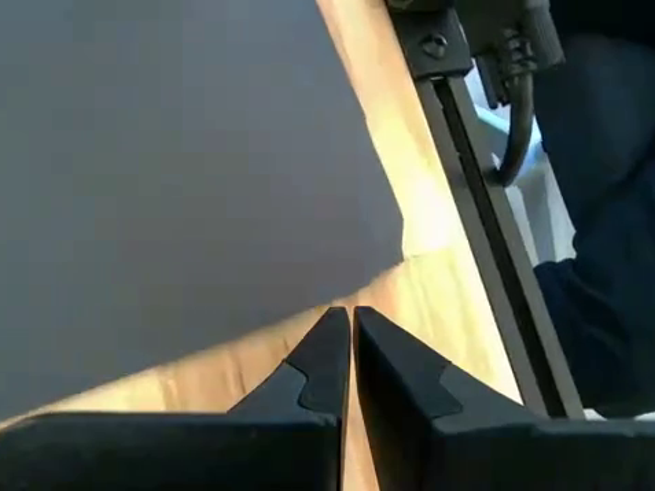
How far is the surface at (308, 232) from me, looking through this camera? The depth is 0.126 metres.
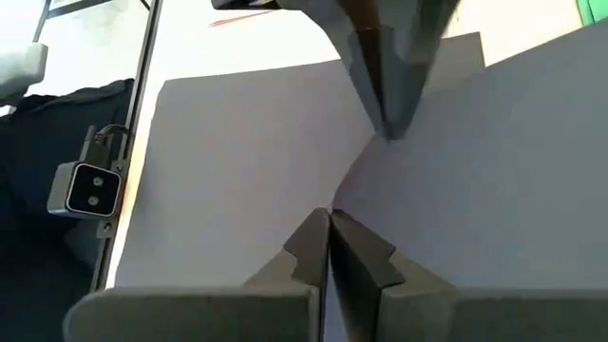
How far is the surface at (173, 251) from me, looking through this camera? The depth is 0.279 metres.
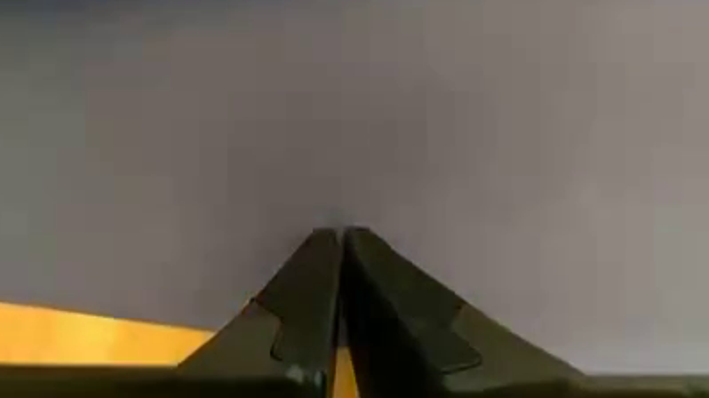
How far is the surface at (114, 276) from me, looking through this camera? The depth is 0.092 metres.
